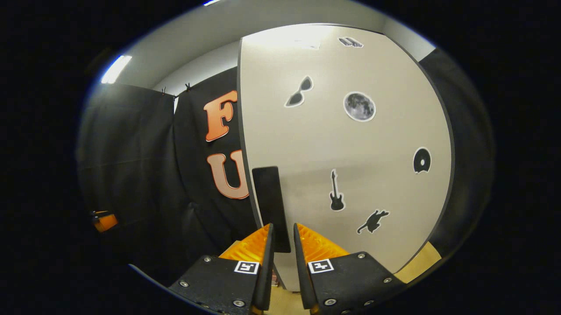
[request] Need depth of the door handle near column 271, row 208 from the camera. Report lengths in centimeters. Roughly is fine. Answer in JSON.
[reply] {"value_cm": 14}
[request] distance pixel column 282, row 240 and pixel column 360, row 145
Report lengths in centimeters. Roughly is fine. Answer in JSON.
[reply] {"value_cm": 14}
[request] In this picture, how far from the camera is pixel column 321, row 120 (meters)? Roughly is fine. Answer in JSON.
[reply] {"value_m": 0.13}
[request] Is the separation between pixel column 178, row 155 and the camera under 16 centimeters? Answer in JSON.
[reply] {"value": false}
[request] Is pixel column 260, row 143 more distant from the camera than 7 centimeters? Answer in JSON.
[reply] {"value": true}
